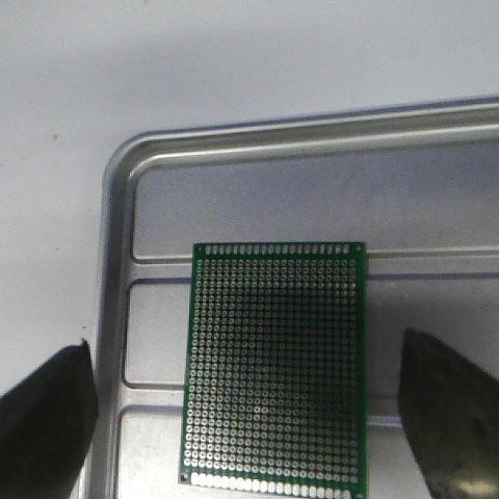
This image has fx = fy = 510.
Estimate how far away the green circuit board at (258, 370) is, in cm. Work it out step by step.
Real span ≈ 6.1 cm
Endpoints: (185, 370), (364, 370)
Span in the image = 364 - 185 = 179 px
Depth = focal length · real span / span in the image = 510 · 6.1 / 179 = 17.4 cm
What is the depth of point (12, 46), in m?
0.236
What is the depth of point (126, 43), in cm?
22.1
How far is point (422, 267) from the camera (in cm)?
16.9
